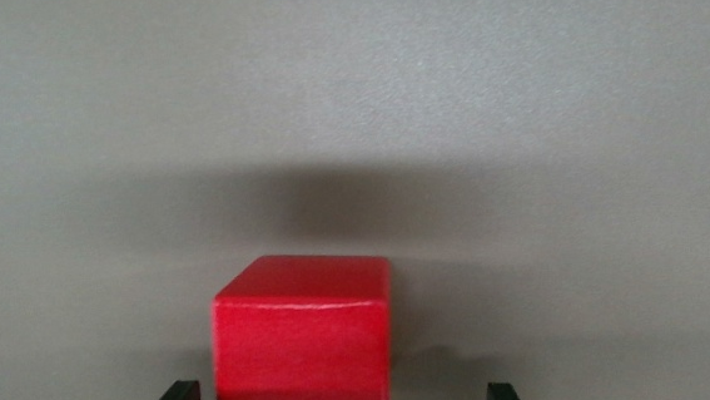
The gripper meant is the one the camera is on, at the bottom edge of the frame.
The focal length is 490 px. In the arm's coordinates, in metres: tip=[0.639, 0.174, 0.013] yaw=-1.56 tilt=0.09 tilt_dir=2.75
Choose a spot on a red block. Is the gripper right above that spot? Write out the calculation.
Red block: at (299, 355)
Where the gripper would land: (345, 393)
Gap right in the image ~ -0.009 m
Gap up in the image ~ 0.027 m
Image right, in the arm's axes = (cos(yaw), sin(yaw)) = (cos(-1.56), sin(-1.56)) = (0.011, -1.000)
Image up, in the arm's axes = (-sin(yaw), cos(yaw)) = (1.000, 0.011)
Move = gap right * image right + gap up * image up = -0.009 * (0.011, -1.000) + 0.027 * (1.000, 0.011) = (0.027, 0.009) m
Target = tip + move = (0.639, 0.174) + (0.027, 0.009) = (0.666, 0.183) m
Length of the move = sqrt(0.027**2 + 0.009**2) = 0.028 m
Lined up (within 0.02 m)? 0.028 >= 0.02, so no
